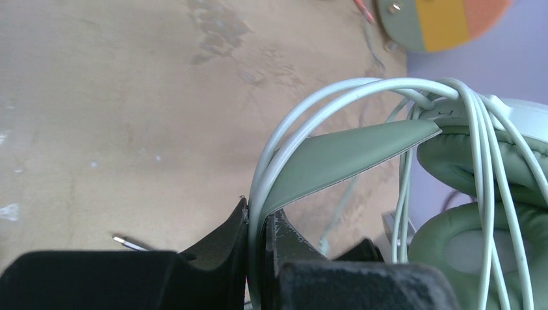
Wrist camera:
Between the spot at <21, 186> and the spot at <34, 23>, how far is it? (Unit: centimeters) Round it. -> The distance is about 17 cm.
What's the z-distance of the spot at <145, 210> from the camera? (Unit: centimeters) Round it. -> Close to 36 cm.
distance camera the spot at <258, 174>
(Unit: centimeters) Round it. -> The spot at <258, 174> sits about 13 cm away.
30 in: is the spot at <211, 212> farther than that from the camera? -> No.
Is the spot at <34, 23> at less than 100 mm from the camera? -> No.
